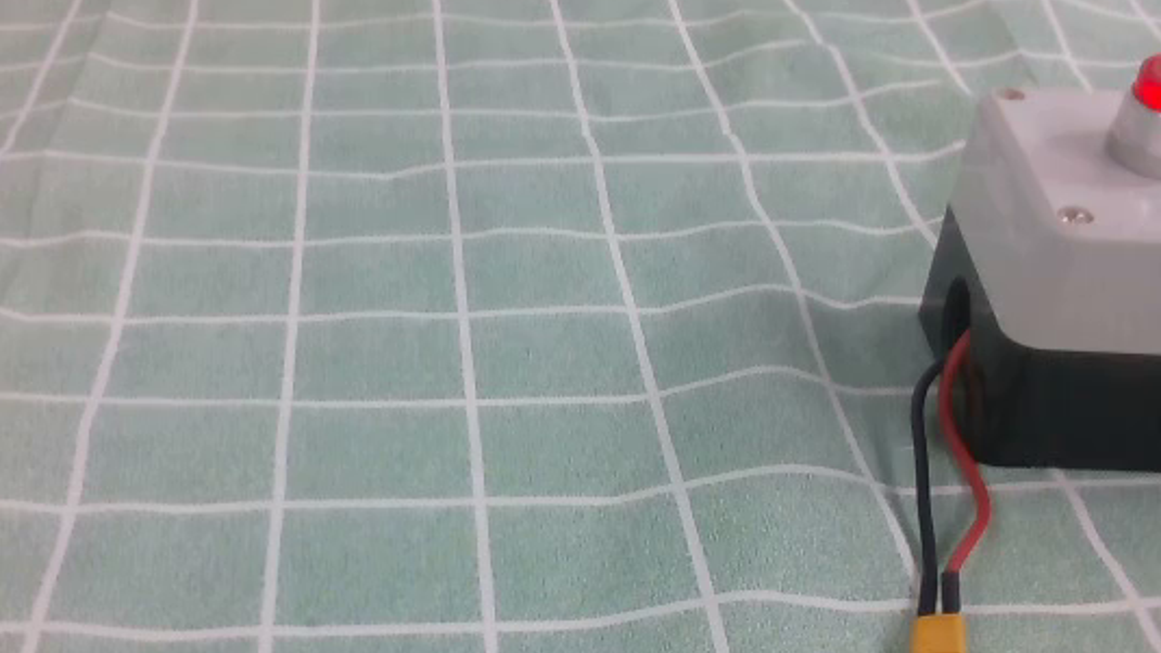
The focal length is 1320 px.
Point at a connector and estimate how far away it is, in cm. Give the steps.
Location: (940, 636)
Edges: (912, 643), (966, 643)
Size in pixels = 966 - 912 = 54 px
Physical size ≈ 1.1 cm
Depth = focal length * physical size / size in pixels = 1320 * 1.1 / 54 = 26.9 cm
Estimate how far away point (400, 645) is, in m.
0.298
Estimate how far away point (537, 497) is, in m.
0.331
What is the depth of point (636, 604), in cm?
30.1
